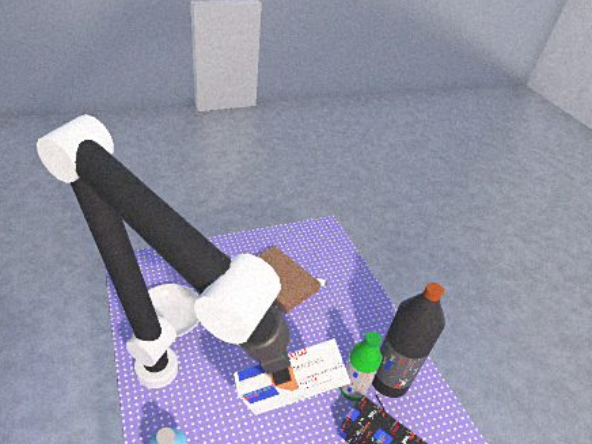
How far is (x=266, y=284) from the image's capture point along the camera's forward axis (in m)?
0.490

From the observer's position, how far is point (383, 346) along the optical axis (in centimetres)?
92.3

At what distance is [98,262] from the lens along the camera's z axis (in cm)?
223.2

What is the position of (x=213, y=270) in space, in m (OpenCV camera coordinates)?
(-0.091, 0.055, 0.488)

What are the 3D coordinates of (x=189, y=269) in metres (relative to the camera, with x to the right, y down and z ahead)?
(-0.121, 0.055, 0.497)

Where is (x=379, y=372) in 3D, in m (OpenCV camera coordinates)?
(0.175, 0.321, 0.951)

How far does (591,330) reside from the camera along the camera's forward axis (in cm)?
228.0

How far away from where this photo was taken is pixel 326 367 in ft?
2.255

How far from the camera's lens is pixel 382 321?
113.1cm

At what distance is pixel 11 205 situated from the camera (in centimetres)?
248.3

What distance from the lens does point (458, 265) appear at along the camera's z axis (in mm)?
2525

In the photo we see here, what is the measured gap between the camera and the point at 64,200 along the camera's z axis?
8.434 feet

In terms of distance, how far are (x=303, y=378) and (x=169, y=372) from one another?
36.1 cm
